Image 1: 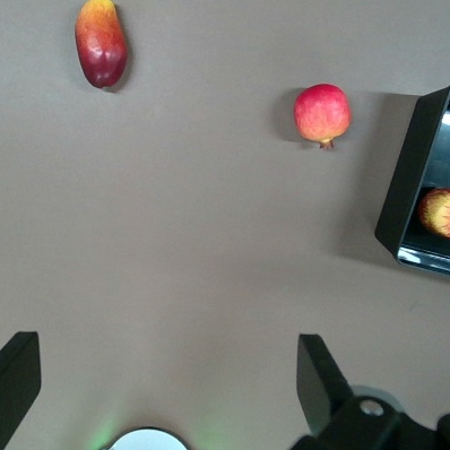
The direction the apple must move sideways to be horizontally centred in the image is left.
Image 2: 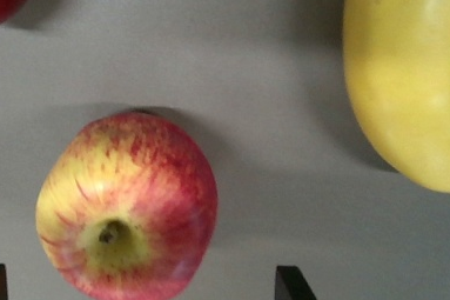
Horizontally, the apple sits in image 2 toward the left.
